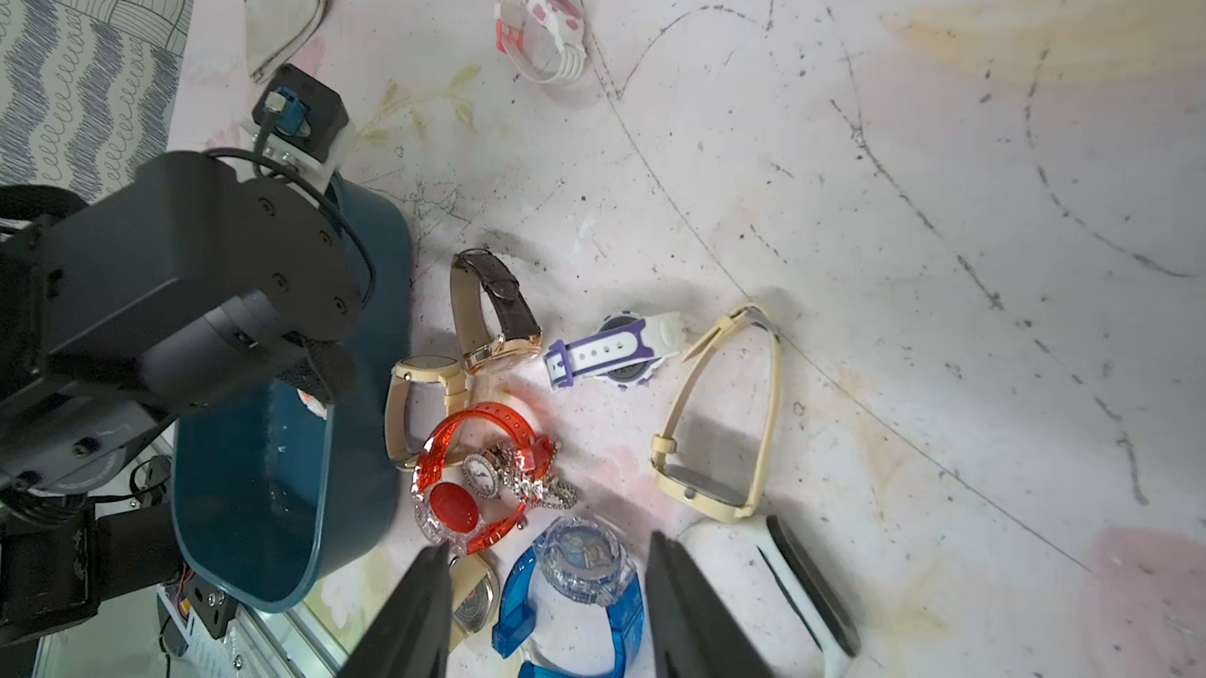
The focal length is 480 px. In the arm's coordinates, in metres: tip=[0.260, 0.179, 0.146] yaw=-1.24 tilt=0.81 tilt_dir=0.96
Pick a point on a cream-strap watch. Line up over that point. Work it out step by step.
Cream-strap watch: at (711, 497)
Where the gripper would land: (691, 482)
Error right in the image ≈ 0.007 m
Error up in the image ≈ -0.004 m
Image right, in the arm's axes = (cos(yaw), sin(yaw)) = (cos(-1.24), sin(-1.24)) = (0.325, -0.946)
Image up, in the arm's axes = (-sin(yaw), cos(yaw)) = (0.946, 0.325)
Move = error right × image right + error up × image up = 0.007 × (0.325, -0.946) + (-0.004) × (0.946, 0.325) = (-0.002, -0.008) m
Goal = tip + move = (0.260, 0.179) + (-0.002, -0.008) = (0.258, 0.171) m
Length of the move = √((-0.002)² + (-0.008)²) = 0.008 m
Lined up before moving (within 0.02 m)? 0.008 < 0.02, so yes
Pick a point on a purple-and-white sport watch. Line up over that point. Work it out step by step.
Purple-and-white sport watch: at (634, 342)
Where the gripper would land: (691, 482)
Error right in the image ≈ -0.020 m
Error up in the image ≈ 0.050 m
Image right, in the arm's axes = (cos(yaw), sin(yaw)) = (cos(-1.24), sin(-1.24)) = (0.325, -0.946)
Image up, in the arm's axes = (-sin(yaw), cos(yaw)) = (0.946, 0.325)
Move = error right × image right + error up × image up = -0.020 × (0.325, -0.946) + 0.050 × (0.946, 0.325) = (0.041, 0.035) m
Goal = tip + move = (0.260, 0.179) + (0.041, 0.035) = (0.301, 0.214) m
Length of the move = √(0.041² + 0.035²) = 0.054 m
Lined up before moving (within 0.02 m)? 0.054 ≥ 0.02, so no
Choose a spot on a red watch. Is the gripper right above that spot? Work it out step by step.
Red watch: at (443, 503)
Where the gripper would land: (691, 482)
Error right in the image ≈ -0.132 m
Error up in the image ≈ -0.025 m
Image right, in the arm's axes = (cos(yaw), sin(yaw)) = (cos(-1.24), sin(-1.24)) = (0.325, -0.946)
Image up, in the arm's axes = (-sin(yaw), cos(yaw)) = (0.946, 0.325)
Move = error right × image right + error up × image up = -0.132 × (0.325, -0.946) + (-0.025) × (0.946, 0.325) = (-0.067, 0.117) m
Goal = tip + move = (0.260, 0.179) + (-0.067, 0.117) = (0.193, 0.296) m
Length of the move = √((-0.067)² + 0.117²) = 0.135 m
Lined up (within 0.02 m)? 0.135 ≥ 0.02, so no
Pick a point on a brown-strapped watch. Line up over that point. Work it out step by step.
Brown-strapped watch: at (490, 353)
Where the gripper would land: (691, 482)
Error right in the image ≈ -0.093 m
Error up in the image ≈ 0.047 m
Image right, in the arm's axes = (cos(yaw), sin(yaw)) = (cos(-1.24), sin(-1.24)) = (0.325, -0.946)
Image up, in the arm's axes = (-sin(yaw), cos(yaw)) = (0.946, 0.325)
Move = error right × image right + error up × image up = -0.093 × (0.325, -0.946) + 0.047 × (0.946, 0.325) = (0.014, 0.103) m
Goal = tip + move = (0.260, 0.179) + (0.014, 0.103) = (0.274, 0.282) m
Length of the move = √(0.014² + 0.103²) = 0.104 m
Lined up before moving (within 0.02 m)? 0.104 ≥ 0.02, so no
